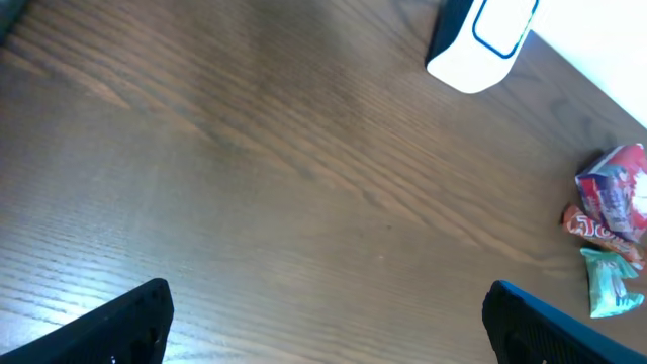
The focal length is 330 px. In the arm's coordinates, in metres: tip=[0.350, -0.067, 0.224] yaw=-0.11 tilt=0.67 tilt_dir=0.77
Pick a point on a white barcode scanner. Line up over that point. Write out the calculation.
White barcode scanner: at (481, 30)
Spot straight below the gripper: (211, 228)
Gap right in the image ≈ 0.263 m
Gap up in the image ≈ 0.212 m
Image right, in the arm's axes = (cos(yaw), sin(yaw)) = (cos(-0.11), sin(-0.11)) = (0.994, -0.110)
Image up, in the arm's axes = (-sin(yaw), cos(yaw)) = (0.110, 0.994)
Move = gap right × image right + gap up × image up = 0.263 × (0.994, -0.110) + 0.212 × (0.110, 0.994) = (0.285, 0.182) m
New position = tip + move = (0.350, -0.067) + (0.285, 0.182) = (0.635, 0.115) m
Distance to move = √(0.285² + 0.182²) = 0.338 m
Lined up before moving (within 0.02 m)? 0.338 ≥ 0.02, so no
